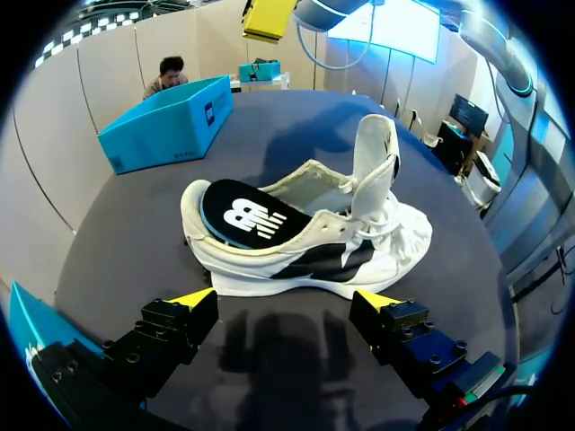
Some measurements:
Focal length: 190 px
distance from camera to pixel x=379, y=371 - 137 millimeters.
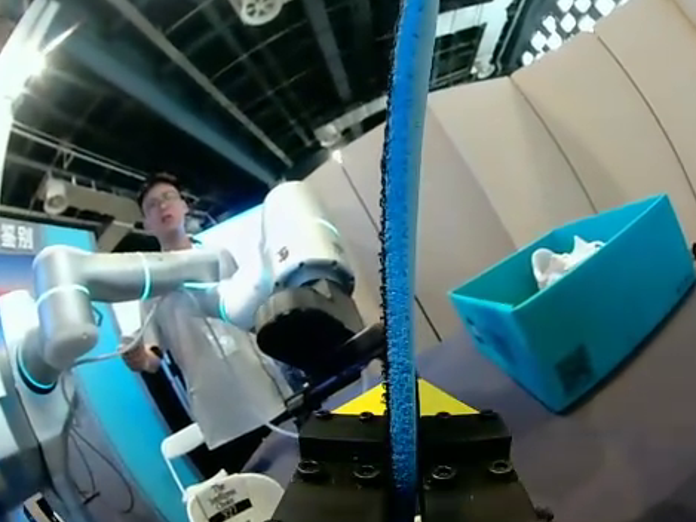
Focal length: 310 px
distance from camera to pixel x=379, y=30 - 4125 millimeters.
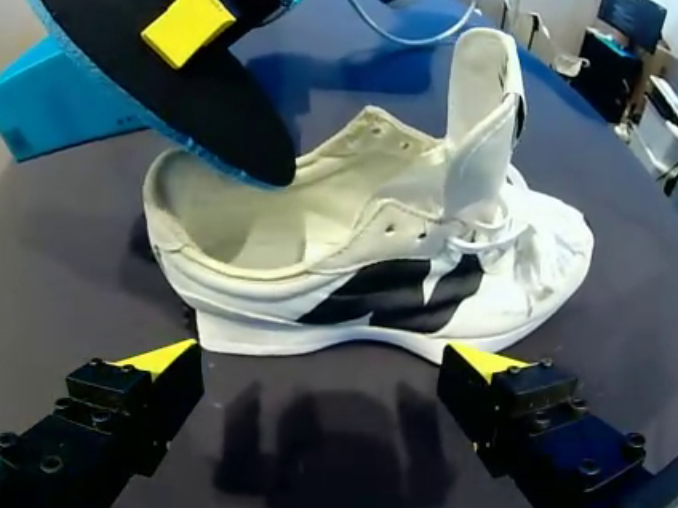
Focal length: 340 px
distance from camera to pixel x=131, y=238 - 259 millimeters.
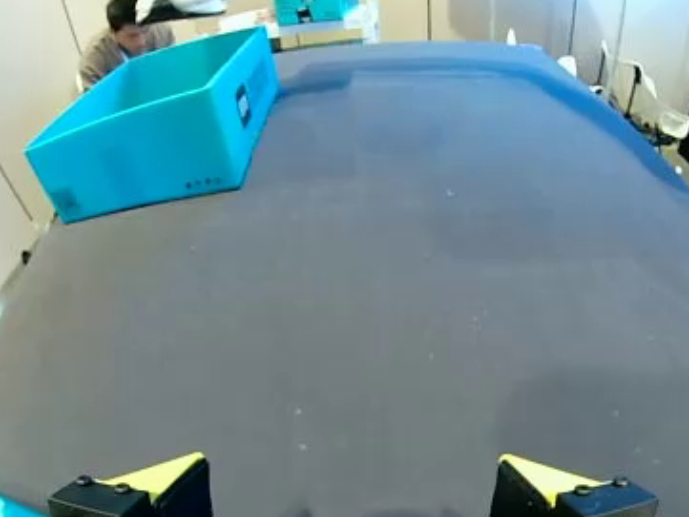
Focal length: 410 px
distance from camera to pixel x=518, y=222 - 397 millimeters.
